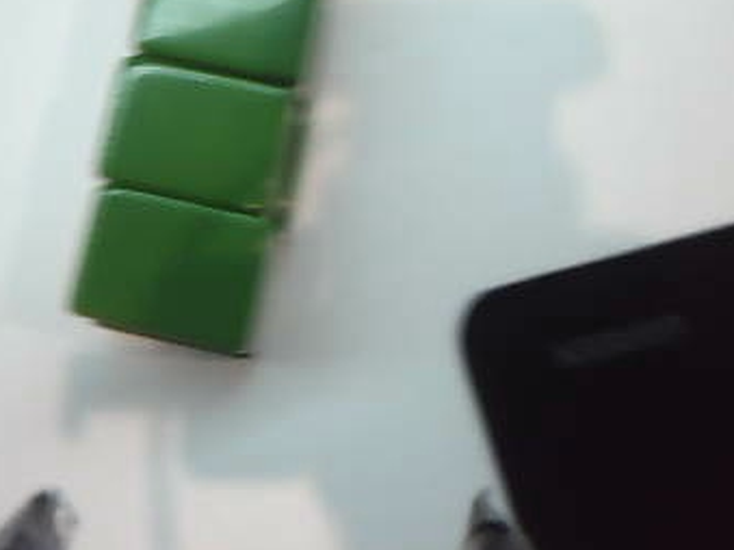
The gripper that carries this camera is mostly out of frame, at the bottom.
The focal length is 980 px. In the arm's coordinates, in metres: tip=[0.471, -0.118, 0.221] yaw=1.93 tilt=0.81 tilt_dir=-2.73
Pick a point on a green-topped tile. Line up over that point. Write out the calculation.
Green-topped tile: pixel (172, 267)
Going straight down, the gripper lands at: (349, 484)
Error right in the image: about -0.041 m
Error up in the image: about 0.048 m
Image right, in the arm's axes = (cos(yaw), sin(yaw)) = (cos(1.93), sin(1.93)) = (-0.352, 0.936)
Image up, in the arm's axes = (-sin(yaw), cos(yaw)) = (-0.936, -0.352)
Move = error right * image right + error up * image up = -0.041 * (-0.352, 0.936) + 0.048 * (-0.936, -0.352) = (-0.030, -0.055) m
New position = tip + move = (0.471, -0.118) + (-0.030, -0.055) = (0.441, -0.173) m
Length of the move = sqrt((-0.030)^2 + (-0.055)^2) = 0.063 m
Lined up before moving (within 0.02 m)? 0.063 >= 0.02, so no
